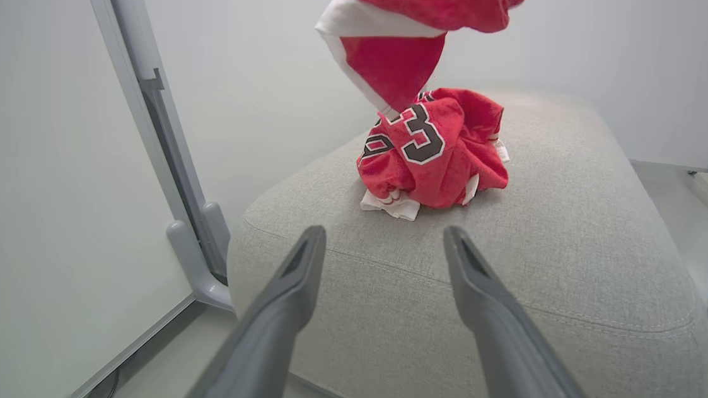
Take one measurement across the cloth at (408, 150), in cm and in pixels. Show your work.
Actual size ≈ 15.0 cm
Edge pixels: (361, 154), (492, 144)
Size in the image = √((492 - 361)² + (154 - 144)²) = 131 px
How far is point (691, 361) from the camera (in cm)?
23.4
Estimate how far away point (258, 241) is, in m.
0.380
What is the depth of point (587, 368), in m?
0.243
